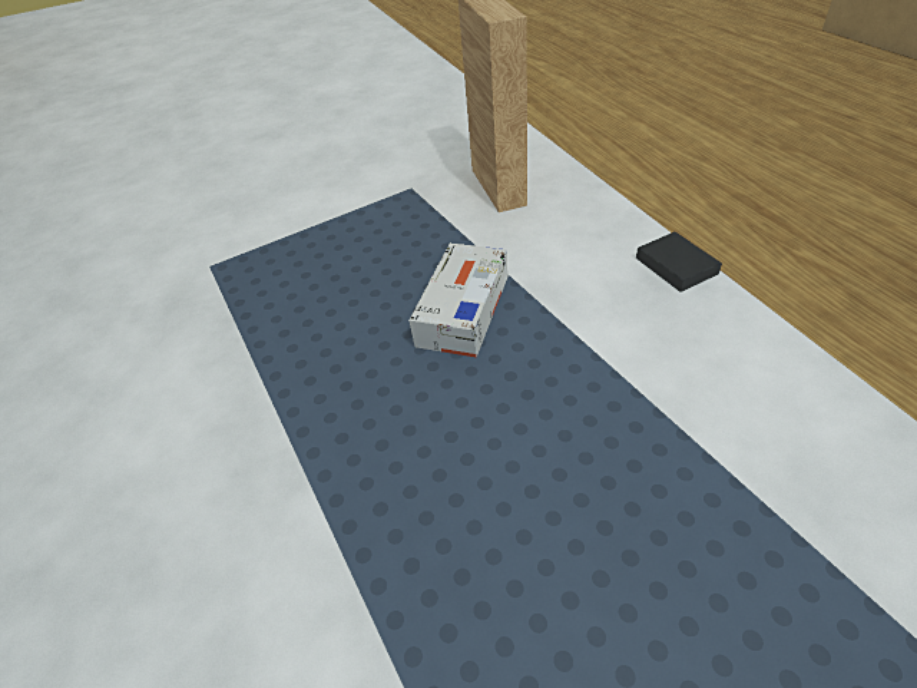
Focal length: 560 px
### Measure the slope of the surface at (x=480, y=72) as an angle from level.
90°

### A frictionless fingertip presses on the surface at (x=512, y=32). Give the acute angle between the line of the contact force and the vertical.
90°

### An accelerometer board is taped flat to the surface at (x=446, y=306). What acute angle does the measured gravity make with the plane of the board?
90°

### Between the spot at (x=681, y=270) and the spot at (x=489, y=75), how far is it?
0.231 m

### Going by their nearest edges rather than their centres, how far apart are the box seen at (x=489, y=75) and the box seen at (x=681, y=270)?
0.131 m

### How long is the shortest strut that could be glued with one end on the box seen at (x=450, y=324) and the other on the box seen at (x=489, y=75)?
0.097 m

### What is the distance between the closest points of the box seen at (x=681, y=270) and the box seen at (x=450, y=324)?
0.115 m

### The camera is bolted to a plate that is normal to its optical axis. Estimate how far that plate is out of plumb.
46°

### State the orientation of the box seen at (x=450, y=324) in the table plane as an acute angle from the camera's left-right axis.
72°

